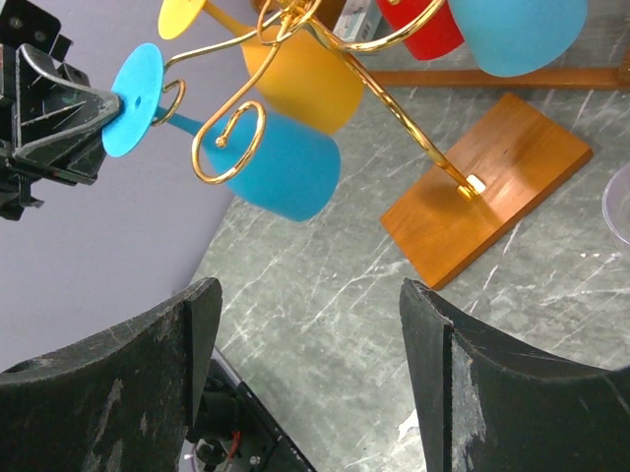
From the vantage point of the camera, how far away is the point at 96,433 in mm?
71

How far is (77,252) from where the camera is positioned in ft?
2.28

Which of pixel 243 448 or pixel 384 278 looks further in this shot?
pixel 243 448

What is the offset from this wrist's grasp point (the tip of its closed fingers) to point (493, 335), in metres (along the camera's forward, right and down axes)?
(-0.059, 0.040, 0.004)

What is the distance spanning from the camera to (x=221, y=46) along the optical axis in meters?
0.32

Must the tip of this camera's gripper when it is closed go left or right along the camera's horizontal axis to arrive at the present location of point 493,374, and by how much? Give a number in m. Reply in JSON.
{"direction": "right", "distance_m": 0.030}

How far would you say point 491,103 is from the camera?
50.8cm

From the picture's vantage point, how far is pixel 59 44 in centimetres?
37.1

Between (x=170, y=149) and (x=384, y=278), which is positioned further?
(x=170, y=149)

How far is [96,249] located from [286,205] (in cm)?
49.4

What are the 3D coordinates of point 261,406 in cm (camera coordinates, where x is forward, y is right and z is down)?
(60.0, -7.5, 23.9)

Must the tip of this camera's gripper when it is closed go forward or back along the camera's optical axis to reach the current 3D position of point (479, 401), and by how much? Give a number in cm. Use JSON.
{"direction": "back", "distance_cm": 7.7}

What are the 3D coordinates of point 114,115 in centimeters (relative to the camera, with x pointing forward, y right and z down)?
(28.5, -13.3, -8.0)

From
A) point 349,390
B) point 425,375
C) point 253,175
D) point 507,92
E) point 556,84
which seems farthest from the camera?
point 349,390

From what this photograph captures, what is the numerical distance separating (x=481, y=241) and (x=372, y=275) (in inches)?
5.96

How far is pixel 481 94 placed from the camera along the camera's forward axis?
0.52 metres

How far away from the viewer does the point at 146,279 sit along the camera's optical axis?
2.572ft

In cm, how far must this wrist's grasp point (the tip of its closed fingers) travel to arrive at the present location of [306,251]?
48.8

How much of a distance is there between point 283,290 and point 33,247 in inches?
15.13

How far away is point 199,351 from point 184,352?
1.2 cm

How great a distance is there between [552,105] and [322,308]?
371 mm

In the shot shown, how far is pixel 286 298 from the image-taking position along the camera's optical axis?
634 millimetres

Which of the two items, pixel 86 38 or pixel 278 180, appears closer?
pixel 278 180

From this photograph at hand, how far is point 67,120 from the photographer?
0.991 feet

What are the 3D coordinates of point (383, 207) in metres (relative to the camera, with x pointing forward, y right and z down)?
(0.567, 0.091, -0.037)

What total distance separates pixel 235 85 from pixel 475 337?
2.419ft

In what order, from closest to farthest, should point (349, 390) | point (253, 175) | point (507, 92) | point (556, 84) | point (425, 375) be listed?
point (425, 375), point (253, 175), point (556, 84), point (507, 92), point (349, 390)
